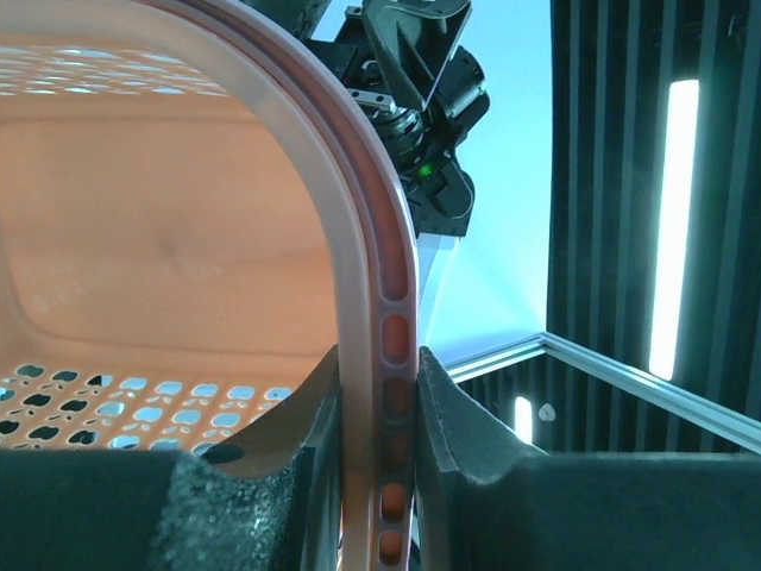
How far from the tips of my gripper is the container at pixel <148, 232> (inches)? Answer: Distance is 5.9 inches.
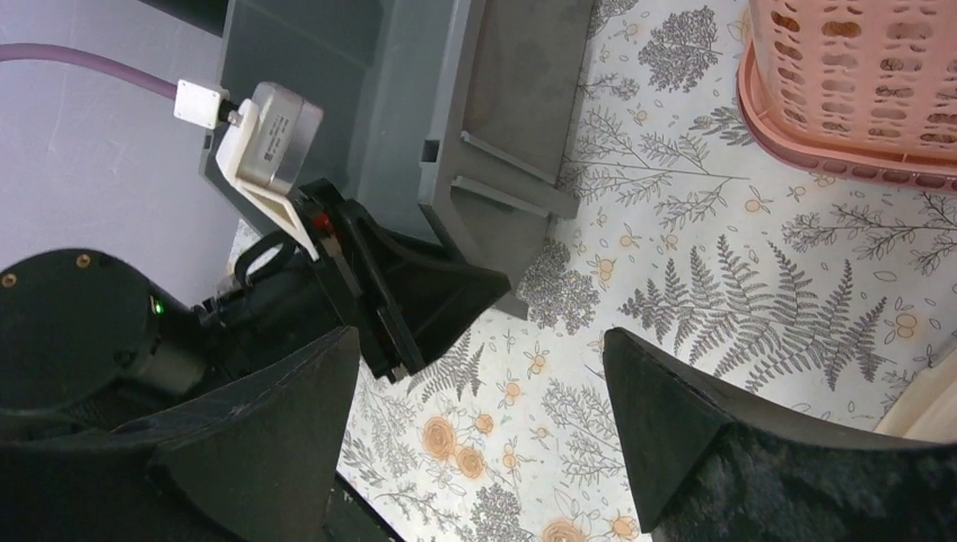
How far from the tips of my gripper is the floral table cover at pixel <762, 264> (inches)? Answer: Distance is 9.9 inches.
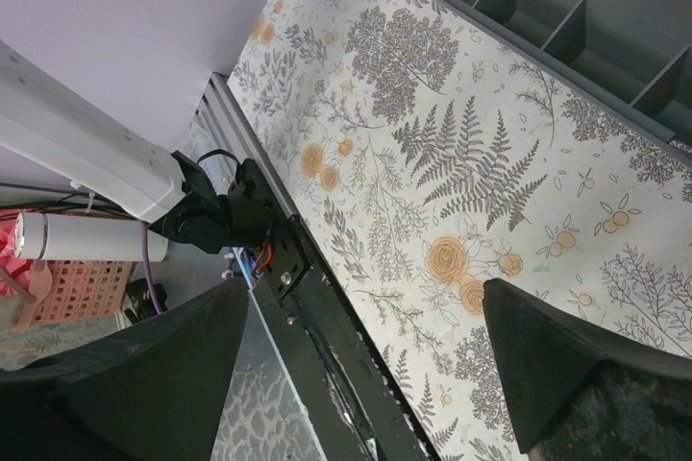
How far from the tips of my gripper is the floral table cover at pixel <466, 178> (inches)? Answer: Distance is 8.9 inches.
